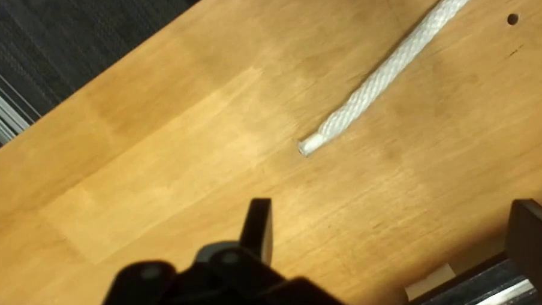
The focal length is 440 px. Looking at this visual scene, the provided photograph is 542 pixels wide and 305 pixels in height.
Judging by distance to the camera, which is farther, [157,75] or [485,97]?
[157,75]

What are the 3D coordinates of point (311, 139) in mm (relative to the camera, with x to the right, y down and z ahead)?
(37, -11, 395)

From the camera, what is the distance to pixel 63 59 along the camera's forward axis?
3.971ft

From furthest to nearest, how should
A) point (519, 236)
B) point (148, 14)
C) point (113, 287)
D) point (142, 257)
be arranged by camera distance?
point (148, 14) > point (142, 257) > point (519, 236) > point (113, 287)

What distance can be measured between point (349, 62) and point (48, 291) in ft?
1.31

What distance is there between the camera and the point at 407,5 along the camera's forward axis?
359mm

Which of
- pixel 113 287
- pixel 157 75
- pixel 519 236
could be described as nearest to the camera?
pixel 113 287

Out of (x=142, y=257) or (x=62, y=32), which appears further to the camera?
(x=62, y=32)

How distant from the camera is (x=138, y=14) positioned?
115.3cm

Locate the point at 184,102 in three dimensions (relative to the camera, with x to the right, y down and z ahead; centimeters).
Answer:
(-7.7, -4.5, 40.8)

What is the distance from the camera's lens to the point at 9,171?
453mm

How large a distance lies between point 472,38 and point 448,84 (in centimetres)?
4.2

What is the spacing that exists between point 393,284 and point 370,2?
276mm

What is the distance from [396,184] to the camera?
40.7 centimetres

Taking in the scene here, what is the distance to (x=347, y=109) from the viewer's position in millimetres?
381

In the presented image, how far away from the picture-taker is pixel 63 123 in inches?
16.92

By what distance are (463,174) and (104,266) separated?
1.231 feet

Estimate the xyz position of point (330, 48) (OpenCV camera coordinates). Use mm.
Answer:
(52, -89, 377)

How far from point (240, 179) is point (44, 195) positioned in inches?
7.76

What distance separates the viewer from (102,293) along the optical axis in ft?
1.59

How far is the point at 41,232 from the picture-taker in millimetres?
470

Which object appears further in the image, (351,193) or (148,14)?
(148,14)

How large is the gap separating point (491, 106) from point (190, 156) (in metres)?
0.28
